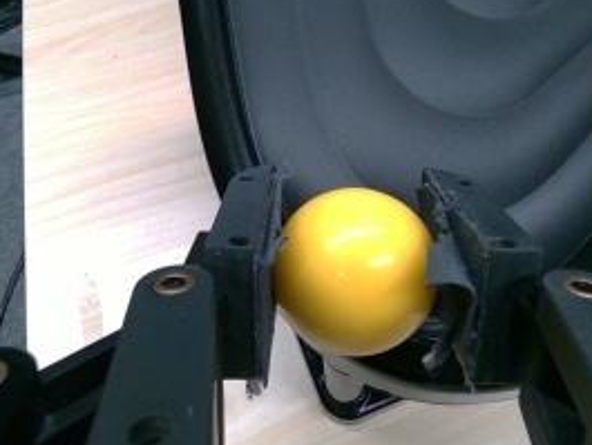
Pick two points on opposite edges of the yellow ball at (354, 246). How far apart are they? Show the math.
True size ≈ 3.1 cm
Edge pixels: (354, 188), (354, 354)
Size in the image = 354 - 188 = 166 px
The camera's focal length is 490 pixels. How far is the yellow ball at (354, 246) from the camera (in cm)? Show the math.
Distance = focal length * true size / size in the image = 490 * 3.1 / 166 = 9.2 cm
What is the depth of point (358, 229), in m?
0.09
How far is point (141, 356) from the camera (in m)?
0.06
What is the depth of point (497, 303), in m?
0.08
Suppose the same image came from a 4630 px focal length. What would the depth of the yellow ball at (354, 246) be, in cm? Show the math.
Distance = focal length * true size / size in the image = 4630 * 3.1 / 166 = 86.5 cm
